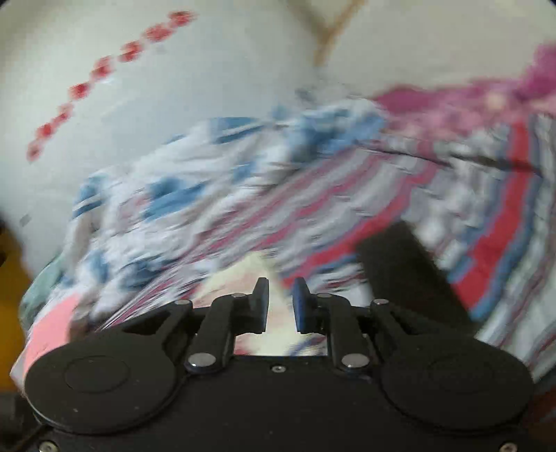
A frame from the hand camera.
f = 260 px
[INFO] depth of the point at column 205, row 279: 468 mm.
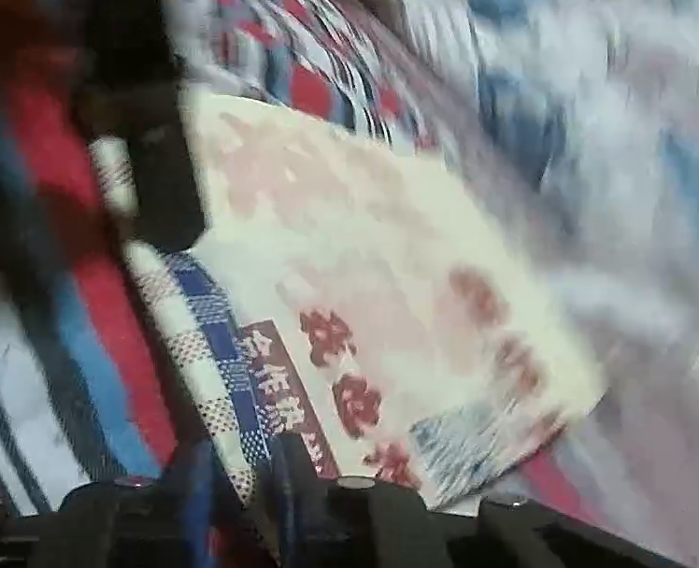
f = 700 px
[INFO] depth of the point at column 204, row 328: 178 mm.
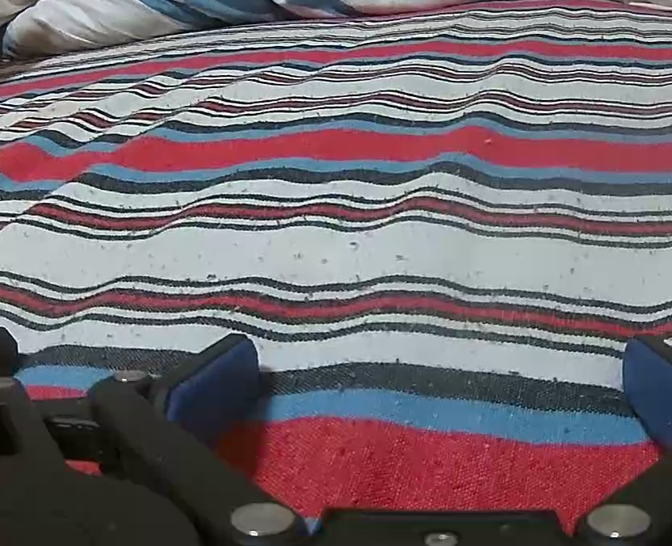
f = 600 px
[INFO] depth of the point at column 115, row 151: 283 mm.
